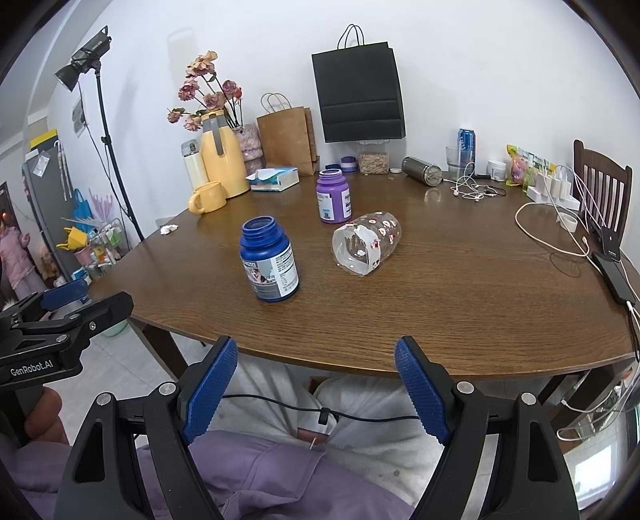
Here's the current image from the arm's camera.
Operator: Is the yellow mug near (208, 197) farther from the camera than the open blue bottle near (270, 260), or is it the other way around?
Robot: yellow mug
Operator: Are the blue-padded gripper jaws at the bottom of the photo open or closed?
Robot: Open
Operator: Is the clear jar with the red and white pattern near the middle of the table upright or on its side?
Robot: On its side
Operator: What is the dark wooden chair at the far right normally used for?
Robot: Sitting on
